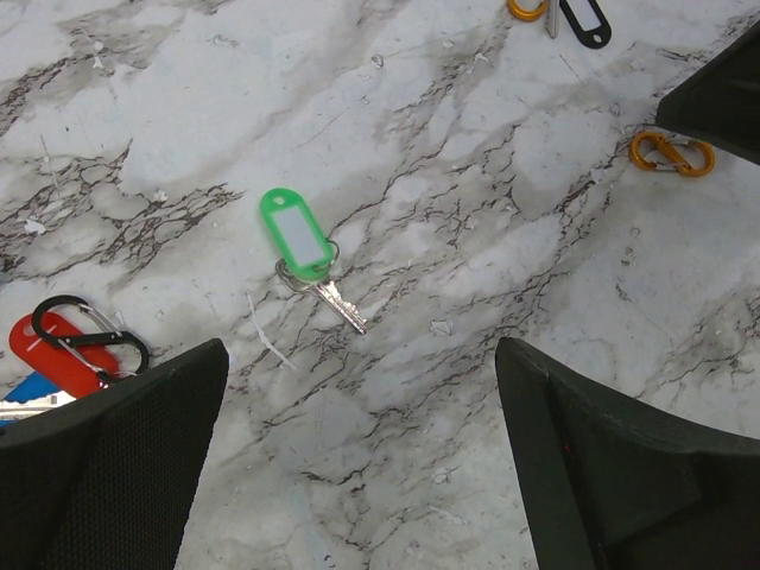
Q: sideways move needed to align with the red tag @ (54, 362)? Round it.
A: left by 13 cm
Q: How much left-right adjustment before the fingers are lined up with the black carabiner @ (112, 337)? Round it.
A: left by 11 cm
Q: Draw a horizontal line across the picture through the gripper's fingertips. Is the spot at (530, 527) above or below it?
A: below
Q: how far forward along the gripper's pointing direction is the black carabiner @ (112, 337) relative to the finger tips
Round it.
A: 3 cm
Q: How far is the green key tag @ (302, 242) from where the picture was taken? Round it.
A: 22 cm
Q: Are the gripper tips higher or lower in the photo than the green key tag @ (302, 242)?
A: lower
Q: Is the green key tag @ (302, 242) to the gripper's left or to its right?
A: left
